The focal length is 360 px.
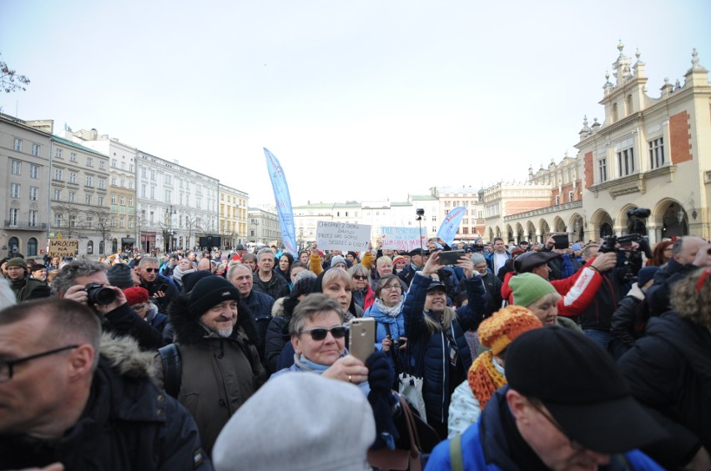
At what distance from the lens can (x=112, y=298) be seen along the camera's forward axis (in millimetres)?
2531

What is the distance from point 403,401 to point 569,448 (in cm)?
98

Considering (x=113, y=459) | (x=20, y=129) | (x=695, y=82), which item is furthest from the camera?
(x=20, y=129)

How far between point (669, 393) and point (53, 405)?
105 inches

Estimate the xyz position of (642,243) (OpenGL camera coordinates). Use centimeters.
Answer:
(317, -9, -403)

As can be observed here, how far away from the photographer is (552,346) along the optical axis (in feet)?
4.04

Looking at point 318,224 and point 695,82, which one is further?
point 695,82

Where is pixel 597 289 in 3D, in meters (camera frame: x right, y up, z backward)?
(2.36, -0.53, -3.55)

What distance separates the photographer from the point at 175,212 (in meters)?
67.0

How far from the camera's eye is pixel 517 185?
57562 millimetres

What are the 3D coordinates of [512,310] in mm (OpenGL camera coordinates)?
(934, -446, -2166)

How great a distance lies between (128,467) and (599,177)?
37.1 metres

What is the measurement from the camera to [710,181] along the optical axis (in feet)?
71.5

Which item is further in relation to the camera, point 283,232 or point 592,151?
point 592,151

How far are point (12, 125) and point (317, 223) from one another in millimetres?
48756

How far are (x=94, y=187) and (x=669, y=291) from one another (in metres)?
64.1

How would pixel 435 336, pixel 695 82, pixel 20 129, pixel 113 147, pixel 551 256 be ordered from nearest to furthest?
pixel 435 336, pixel 551 256, pixel 695 82, pixel 20 129, pixel 113 147

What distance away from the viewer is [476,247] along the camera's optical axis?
10.8m

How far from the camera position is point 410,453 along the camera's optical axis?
1908mm

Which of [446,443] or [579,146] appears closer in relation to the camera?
[446,443]

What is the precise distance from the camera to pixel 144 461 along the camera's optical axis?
4.88 feet

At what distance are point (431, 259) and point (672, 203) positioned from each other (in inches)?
1236

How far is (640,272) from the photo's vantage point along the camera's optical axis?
3555mm
